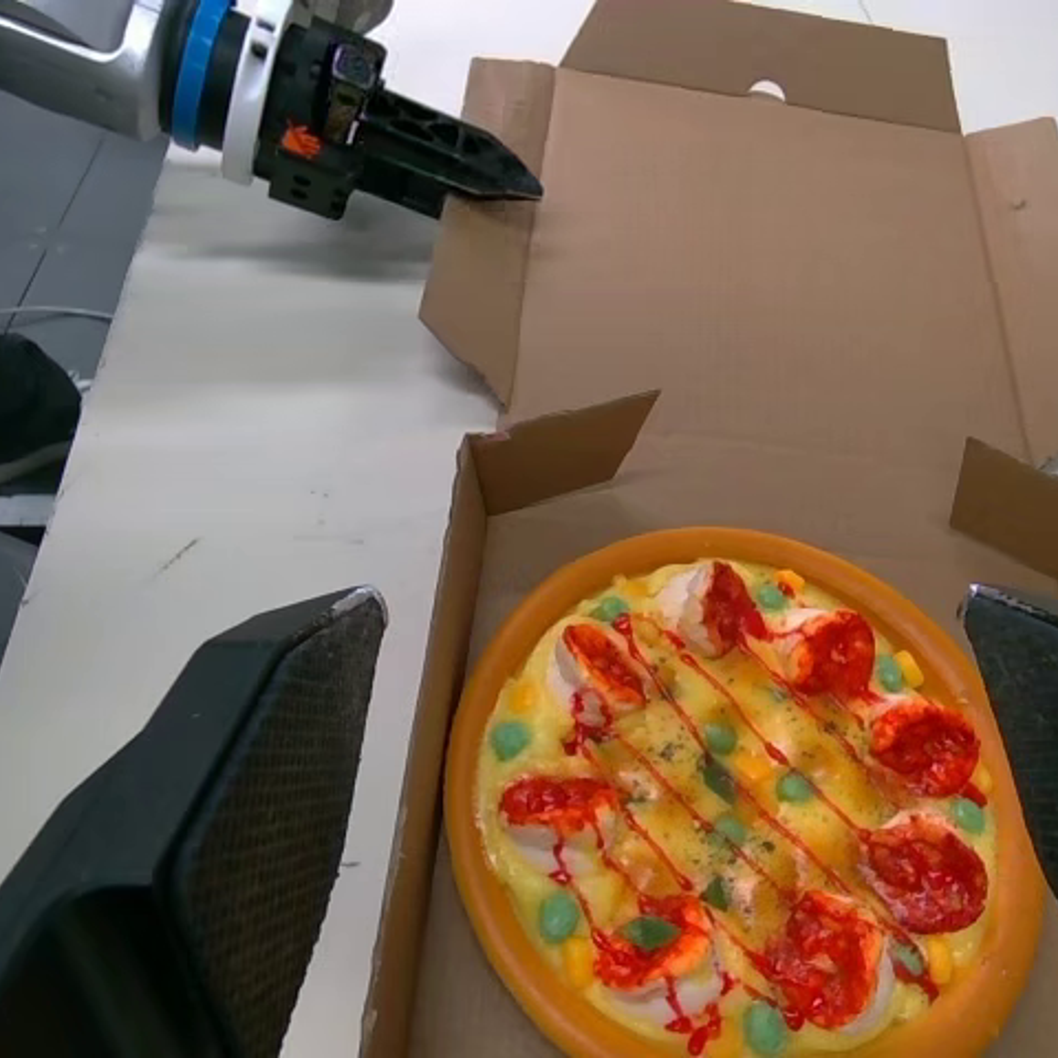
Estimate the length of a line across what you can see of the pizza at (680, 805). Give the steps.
Actual size ≈ 14.7 cm
Edges: (472, 805), (992, 805)
Size in pixels = 992 − 472 = 520 px
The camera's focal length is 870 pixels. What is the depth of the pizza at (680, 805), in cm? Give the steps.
Distance = focal length × actual size ÷ size in pixels = 870 × 14.7 ÷ 520 = 24.6 cm
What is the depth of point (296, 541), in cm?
29.5
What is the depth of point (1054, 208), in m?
0.401
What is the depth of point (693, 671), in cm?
26.3
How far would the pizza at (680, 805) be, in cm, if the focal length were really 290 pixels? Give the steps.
Distance = focal length × actual size ÷ size in pixels = 290 × 14.7 ÷ 520 = 8.2 cm
